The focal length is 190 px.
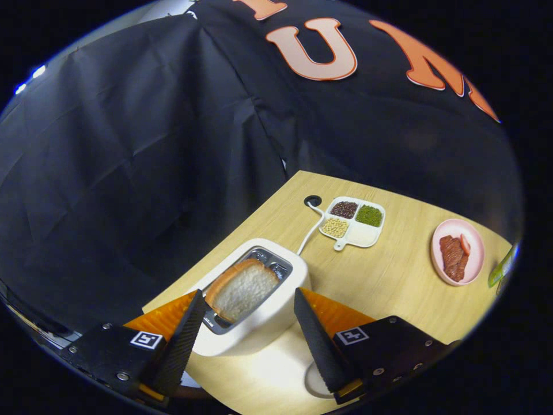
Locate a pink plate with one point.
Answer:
[457,252]

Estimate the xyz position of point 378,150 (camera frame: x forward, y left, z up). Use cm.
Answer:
(61.2, -39.3, 24.8)

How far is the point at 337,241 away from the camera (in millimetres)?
436

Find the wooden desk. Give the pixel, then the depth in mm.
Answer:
[393,282], 317 mm

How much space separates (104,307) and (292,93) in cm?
142.8

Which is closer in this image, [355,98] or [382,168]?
[355,98]

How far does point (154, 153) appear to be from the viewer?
23.64 inches

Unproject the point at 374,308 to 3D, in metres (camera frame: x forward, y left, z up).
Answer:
(0.288, -0.207, -0.222)

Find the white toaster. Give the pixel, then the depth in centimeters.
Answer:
(259, 314), 19.0 centimeters

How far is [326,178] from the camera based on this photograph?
677 mm

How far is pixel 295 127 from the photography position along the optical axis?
2.893 feet

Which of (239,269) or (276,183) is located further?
(276,183)

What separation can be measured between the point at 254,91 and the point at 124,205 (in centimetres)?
85.4

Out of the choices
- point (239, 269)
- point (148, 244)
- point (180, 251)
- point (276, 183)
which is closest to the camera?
point (239, 269)

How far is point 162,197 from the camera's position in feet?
2.194

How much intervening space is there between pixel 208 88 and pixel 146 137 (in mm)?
421

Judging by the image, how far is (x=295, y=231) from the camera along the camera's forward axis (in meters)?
0.509

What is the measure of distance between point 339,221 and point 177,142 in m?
0.699

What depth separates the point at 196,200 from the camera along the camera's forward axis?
814mm

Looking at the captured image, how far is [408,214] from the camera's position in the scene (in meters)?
0.446
